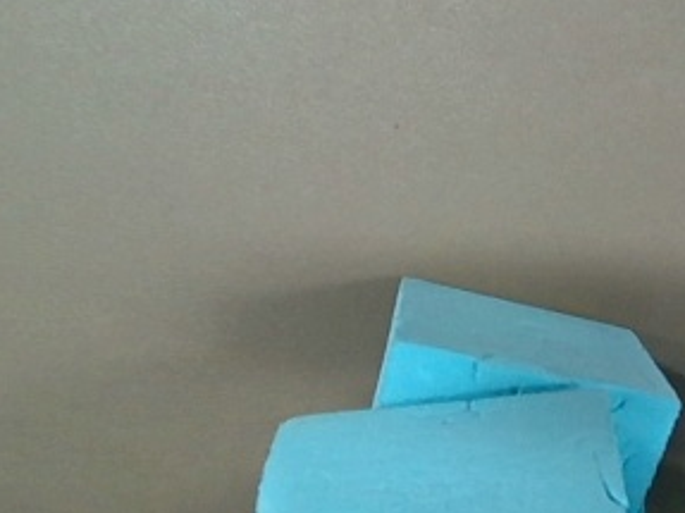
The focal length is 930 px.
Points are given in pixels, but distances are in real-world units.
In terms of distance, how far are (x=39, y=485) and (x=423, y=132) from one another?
0.449 ft

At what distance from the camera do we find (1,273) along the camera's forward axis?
25.1cm

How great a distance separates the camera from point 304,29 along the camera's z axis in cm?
23.0

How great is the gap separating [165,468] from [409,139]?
4.23 inches

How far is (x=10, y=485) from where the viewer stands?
0.261 metres

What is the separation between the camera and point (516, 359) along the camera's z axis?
17.5cm

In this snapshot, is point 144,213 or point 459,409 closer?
point 459,409

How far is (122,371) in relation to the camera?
0.825 feet

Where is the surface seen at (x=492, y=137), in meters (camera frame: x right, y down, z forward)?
(0.038, -0.030, 0.229)

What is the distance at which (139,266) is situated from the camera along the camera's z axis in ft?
0.807

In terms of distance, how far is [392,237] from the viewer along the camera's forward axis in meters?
0.236

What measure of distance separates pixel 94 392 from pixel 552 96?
0.459 feet

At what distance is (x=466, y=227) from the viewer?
0.233 meters

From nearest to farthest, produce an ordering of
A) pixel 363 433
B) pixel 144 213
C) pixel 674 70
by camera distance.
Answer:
1. pixel 363 433
2. pixel 674 70
3. pixel 144 213

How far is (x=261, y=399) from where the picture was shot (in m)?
0.248

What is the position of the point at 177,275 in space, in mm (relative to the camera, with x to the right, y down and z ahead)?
(-41, 5, 245)

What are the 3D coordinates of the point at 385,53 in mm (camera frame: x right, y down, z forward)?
(11, -50, 229)

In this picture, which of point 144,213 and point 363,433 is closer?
point 363,433

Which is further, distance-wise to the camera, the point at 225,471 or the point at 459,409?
the point at 225,471

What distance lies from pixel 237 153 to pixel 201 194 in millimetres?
14

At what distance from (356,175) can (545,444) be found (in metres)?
0.104

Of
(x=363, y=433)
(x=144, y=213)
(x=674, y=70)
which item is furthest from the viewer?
(x=144, y=213)

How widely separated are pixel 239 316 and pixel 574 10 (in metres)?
0.114
